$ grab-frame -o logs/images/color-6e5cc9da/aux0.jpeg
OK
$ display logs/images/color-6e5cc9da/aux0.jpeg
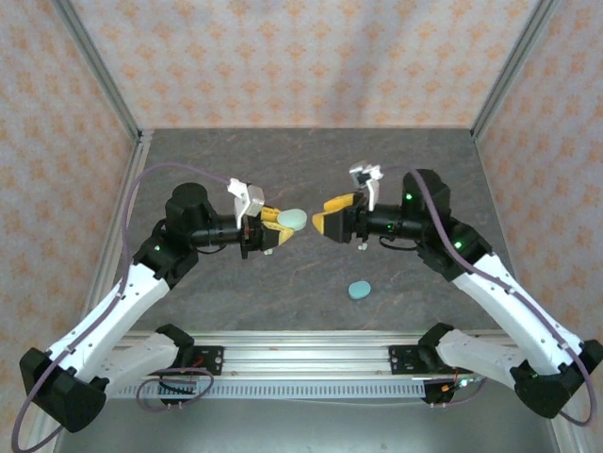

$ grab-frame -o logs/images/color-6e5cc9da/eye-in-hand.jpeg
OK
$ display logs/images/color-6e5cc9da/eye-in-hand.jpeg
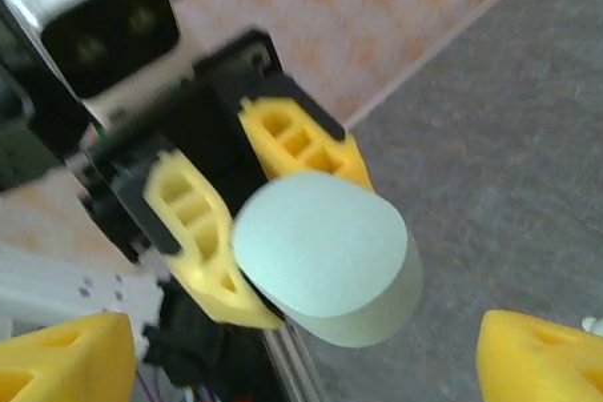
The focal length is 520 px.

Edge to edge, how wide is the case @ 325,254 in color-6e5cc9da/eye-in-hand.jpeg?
4.0 cm
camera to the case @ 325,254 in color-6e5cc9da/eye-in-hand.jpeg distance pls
13.9 cm
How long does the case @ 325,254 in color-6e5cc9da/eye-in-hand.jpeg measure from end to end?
5.9 cm
